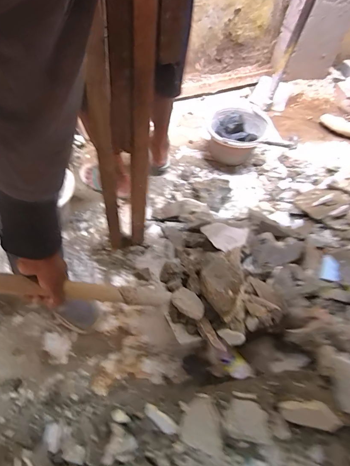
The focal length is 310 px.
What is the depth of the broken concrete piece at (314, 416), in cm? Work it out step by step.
Endpoints: (278, 407), (343, 422)
True span ~ 13.6 cm
Span in pixels = sqrt((343 - 278)**2 + (422 - 407)**2) = 67 px
Distance from the camera = focal length * true span / span in pixels = 310 * 13.6 / 67 = 62.9 cm
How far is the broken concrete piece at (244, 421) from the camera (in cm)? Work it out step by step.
Endpoints: (223, 421), (268, 421)
True span ~ 9.1 cm
Span in pixels = 268 - 223 = 45 px
Distance from the camera = focal length * true span / span in pixels = 310 * 9.1 / 45 = 62.7 cm
